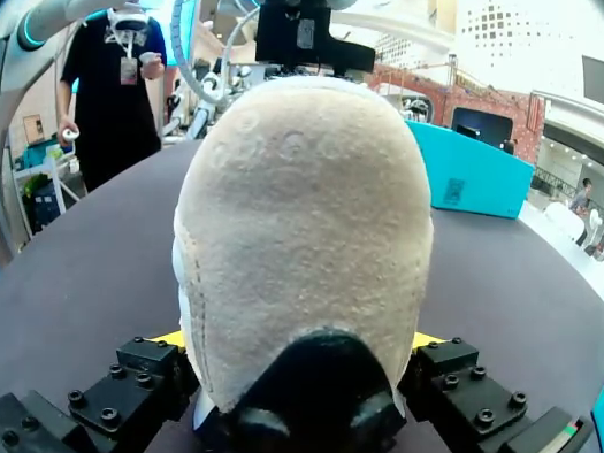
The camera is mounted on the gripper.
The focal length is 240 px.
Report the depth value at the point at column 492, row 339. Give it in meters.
0.138

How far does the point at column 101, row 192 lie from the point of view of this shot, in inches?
13.4

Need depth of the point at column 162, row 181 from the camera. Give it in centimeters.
39.3

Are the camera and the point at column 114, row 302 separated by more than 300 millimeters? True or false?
false

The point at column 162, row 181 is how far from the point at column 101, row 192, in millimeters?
132

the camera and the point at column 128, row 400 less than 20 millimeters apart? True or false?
false

